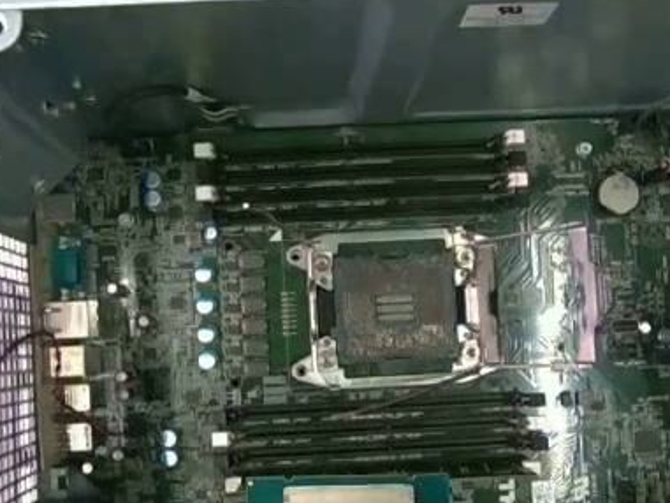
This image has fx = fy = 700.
1. Find the distance between the point at (521,199) and the camera. (in cm)
35.0 cm
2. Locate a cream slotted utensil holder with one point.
not in view
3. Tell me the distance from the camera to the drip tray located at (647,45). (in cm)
no drip tray in view
